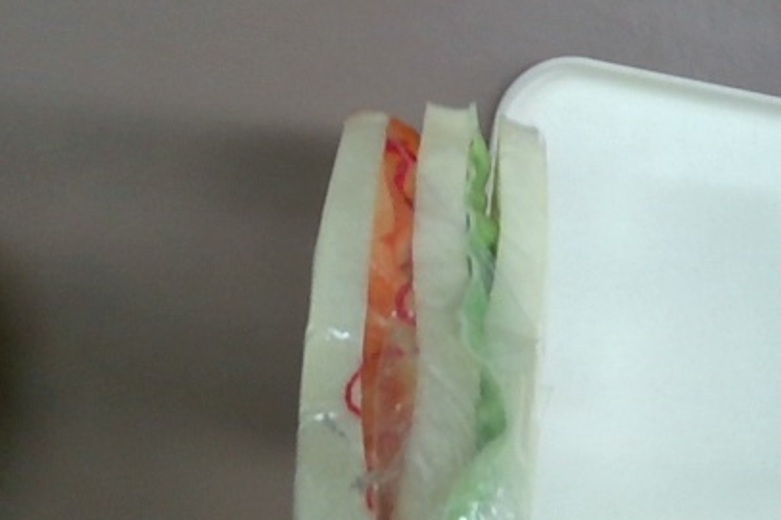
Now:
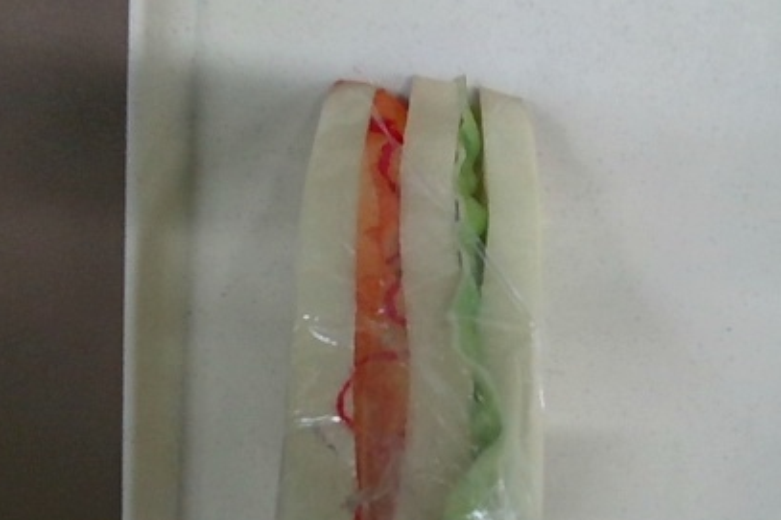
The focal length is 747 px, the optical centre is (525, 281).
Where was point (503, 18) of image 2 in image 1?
[668, 148]
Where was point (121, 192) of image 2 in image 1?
hidden
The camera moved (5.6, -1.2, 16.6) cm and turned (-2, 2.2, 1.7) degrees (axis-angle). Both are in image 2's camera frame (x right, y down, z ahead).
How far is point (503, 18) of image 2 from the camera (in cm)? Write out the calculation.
Match in image 1: (668, 148)
Lens distortion: small
Without the rotation = (668, 148) rotated by (2, -2.2, -1.7) degrees = (635, 118)
Disparity in x = 635 - 503 = 132 px
Pixels from centre = 635 - 525 = 110 px
Depth = (focal length * move right - pixels from centre * move ahead) / disparity = (747 * 5.6 - 110 * 16.6) / 132 = (4183.2 - 1826) / 132 = 2357.2 / 132 = 17.9 cm
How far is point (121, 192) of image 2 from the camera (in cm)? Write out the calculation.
Match in image 1: hidden, so can't triangulate
Estimated depth ~ 18.5 cm
